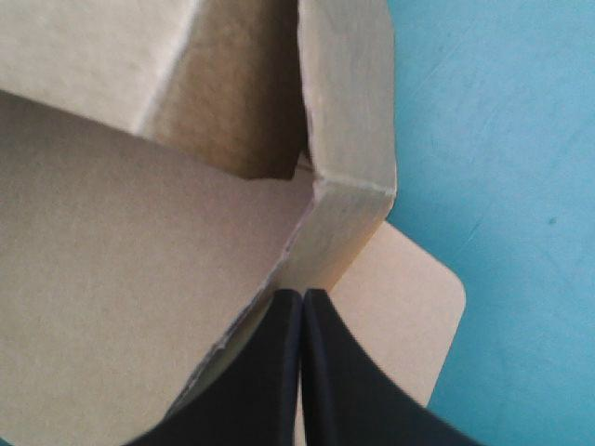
### Judging from the image, how far is the surface at column 307, row 373 from the box at pixel column 112, row 280? (Unit: centimeters)
About 26.3cm.

### Tell me the distance from the viewpoint to the box at pixel column 112, row 280. (Unit: centimeters)
About 32.5cm.

### Depth check: is the surface at column 307, row 373 in front of the surface at column 469, row 113 from the camera's point of view? True or false?
True.

### How far does the surface at column 46, row 356 lie from the point of view of this shot? (Unit: centimeters)
About 34.0cm.

